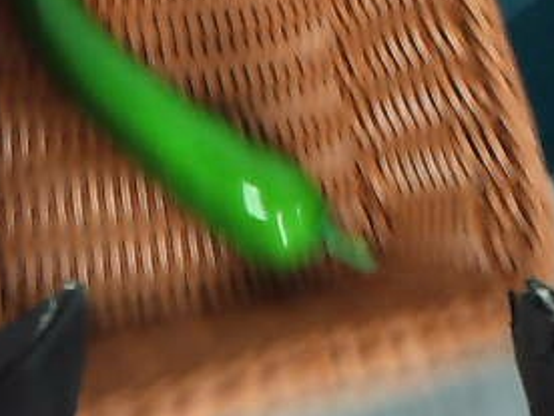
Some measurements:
More than 0.52 meters between the camera and the point at 458,41?
a: No
b: Yes
a: No
From where the camera sits, does the point at 296,378 lie nearer than the point at 119,256?
a: No
b: Yes
b: Yes
Quick one: depth of the point at 462,135?
a: 0.479 meters
b: 0.297 meters
b: 0.297 meters
